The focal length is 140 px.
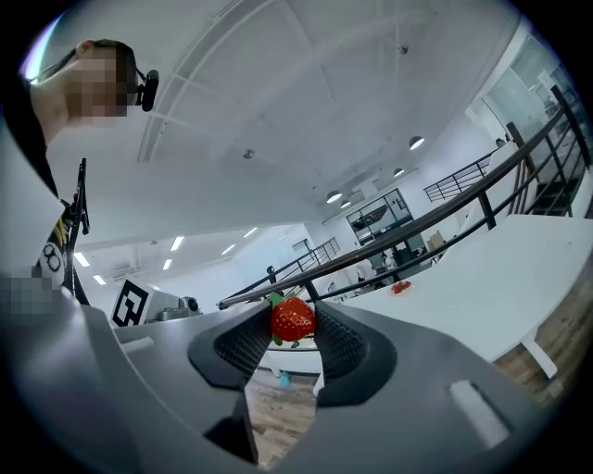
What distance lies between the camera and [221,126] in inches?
74.31

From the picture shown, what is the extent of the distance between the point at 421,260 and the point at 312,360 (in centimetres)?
132.5

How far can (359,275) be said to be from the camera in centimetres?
769.3

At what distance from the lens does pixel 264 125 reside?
229.9cm

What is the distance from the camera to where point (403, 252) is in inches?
284.80

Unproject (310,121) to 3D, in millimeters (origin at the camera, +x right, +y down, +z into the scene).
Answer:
(356, -2612, 2707)

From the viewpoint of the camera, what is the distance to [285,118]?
238.1cm

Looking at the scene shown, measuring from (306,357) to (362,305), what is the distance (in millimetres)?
1034

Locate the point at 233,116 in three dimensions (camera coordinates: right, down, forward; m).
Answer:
(-1.062, -2.020, 1.839)

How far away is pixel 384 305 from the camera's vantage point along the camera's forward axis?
57.2 cm

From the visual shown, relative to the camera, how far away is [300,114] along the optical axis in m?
2.433

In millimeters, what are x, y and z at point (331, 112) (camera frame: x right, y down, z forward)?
(855, -2923, 2658)

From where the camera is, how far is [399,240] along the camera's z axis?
29.82 inches

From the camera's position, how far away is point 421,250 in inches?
268.19

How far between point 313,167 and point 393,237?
13.026 ft
